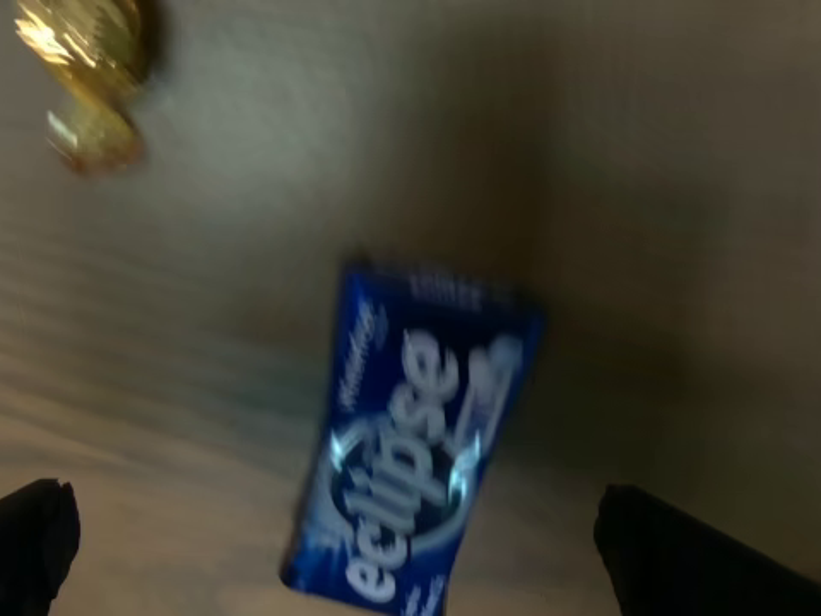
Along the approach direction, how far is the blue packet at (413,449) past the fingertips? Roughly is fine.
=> 2 centimetres
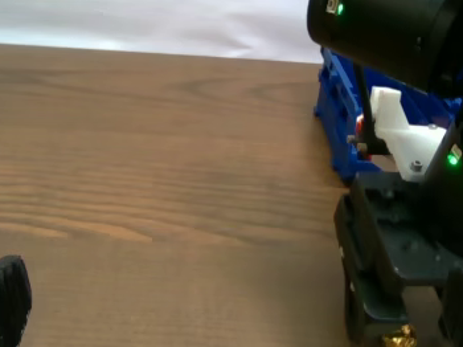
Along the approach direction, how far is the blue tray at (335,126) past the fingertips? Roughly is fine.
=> 30 centimetres
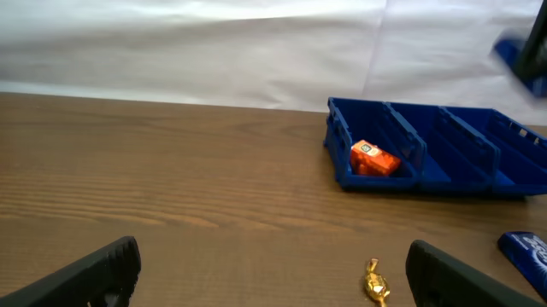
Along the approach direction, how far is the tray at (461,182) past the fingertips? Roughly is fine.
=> 26 centimetres
